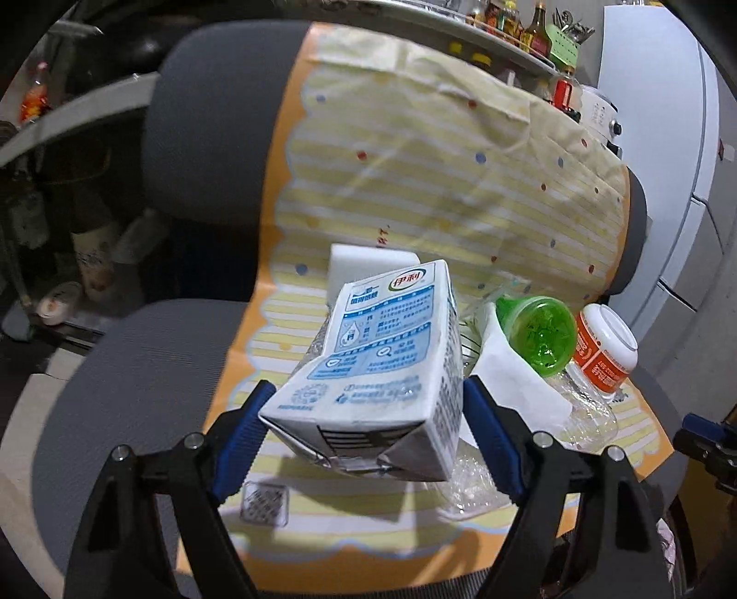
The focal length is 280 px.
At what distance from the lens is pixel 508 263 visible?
0.355 m

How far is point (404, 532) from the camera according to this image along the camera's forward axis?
0.136 m

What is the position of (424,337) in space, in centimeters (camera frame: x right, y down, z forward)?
(2.0, 0.9, 9.7)

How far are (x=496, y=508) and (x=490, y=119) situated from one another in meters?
0.397

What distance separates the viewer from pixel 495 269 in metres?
0.362

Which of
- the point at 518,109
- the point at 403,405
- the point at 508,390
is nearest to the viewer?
the point at 403,405

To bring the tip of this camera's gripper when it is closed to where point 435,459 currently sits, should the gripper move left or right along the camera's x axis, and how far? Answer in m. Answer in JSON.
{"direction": "right", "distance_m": 0.022}

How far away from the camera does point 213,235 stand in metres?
0.296

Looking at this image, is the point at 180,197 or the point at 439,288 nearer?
the point at 439,288

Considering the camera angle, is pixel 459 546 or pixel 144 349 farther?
pixel 144 349

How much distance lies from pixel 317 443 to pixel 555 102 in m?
0.811

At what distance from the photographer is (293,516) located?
135 mm

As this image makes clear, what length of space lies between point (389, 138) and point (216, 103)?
20.1 cm

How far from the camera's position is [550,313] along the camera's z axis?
0.194 m

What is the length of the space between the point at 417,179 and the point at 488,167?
3.75 inches

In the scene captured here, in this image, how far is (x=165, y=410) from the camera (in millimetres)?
167

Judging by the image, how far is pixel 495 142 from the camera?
0.914ft

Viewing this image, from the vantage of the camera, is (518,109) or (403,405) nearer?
(403,405)

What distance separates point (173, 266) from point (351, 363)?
1.083 feet

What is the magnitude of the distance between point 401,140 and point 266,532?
367mm

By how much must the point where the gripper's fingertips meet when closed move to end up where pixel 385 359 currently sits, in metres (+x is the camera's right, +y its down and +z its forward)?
(0.006, -0.018, -0.035)

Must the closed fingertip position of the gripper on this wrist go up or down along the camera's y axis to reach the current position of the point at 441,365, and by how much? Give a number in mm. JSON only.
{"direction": "up", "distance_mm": 18}

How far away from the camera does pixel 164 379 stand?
0.189 metres

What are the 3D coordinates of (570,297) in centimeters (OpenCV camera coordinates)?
(36.1, -2.4, 41.0)

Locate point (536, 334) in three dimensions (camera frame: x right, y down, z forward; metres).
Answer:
(0.136, 0.019, 0.199)

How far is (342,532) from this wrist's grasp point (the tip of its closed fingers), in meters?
0.100

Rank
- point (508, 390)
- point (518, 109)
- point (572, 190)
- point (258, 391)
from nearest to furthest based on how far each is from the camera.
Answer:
point (258, 391) < point (508, 390) < point (518, 109) < point (572, 190)
